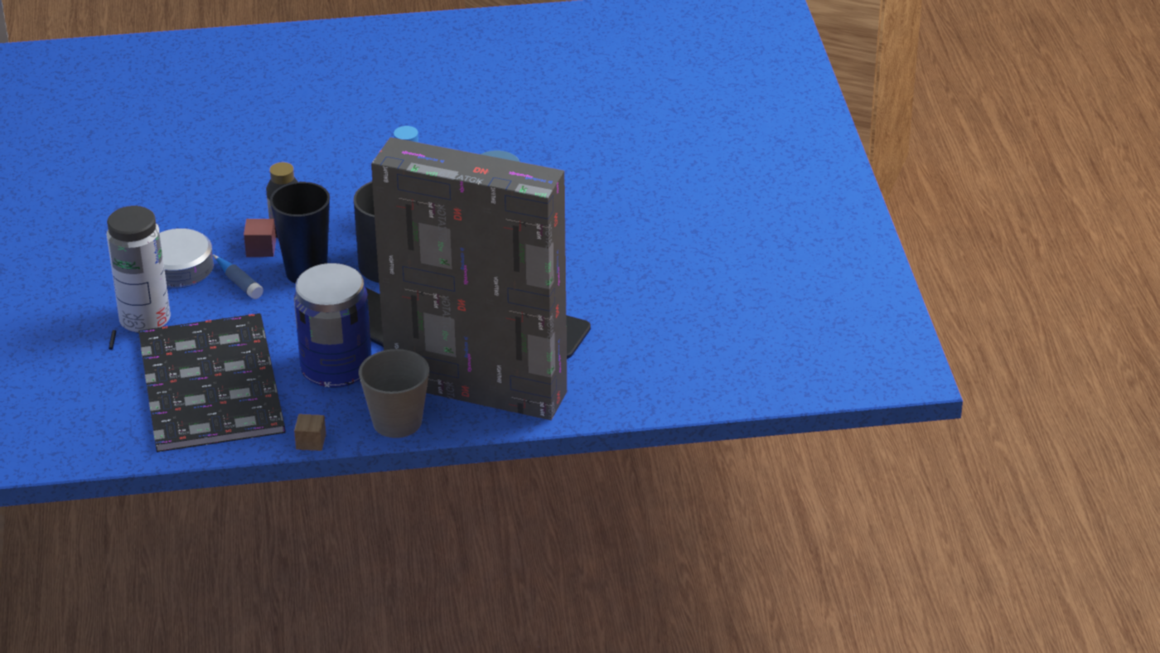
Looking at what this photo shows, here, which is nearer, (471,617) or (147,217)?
(147,217)

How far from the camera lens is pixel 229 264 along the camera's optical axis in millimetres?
3165

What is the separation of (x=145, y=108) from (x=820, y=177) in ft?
3.03

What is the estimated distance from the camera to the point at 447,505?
12.399 ft

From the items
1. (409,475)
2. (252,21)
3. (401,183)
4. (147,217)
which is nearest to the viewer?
(401,183)

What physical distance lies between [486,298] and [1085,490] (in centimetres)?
129.3

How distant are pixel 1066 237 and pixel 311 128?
1472mm

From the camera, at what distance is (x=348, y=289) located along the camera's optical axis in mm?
2940

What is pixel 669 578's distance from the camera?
365.6cm

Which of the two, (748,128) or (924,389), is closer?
(924,389)

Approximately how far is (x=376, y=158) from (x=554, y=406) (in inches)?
14.40

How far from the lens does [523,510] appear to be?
377.0cm

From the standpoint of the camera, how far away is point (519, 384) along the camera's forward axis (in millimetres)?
2933

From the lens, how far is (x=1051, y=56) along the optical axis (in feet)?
15.58

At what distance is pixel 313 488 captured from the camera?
12.505ft

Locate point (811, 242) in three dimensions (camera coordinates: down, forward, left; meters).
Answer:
(-0.106, 3.222, -0.293)

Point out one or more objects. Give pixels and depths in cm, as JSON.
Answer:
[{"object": "block", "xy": [259, 238], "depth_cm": 318.7}, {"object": "box", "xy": [474, 273], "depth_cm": 285.4}]

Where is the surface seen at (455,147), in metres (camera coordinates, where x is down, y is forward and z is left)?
(-0.238, 3.394, 0.166)
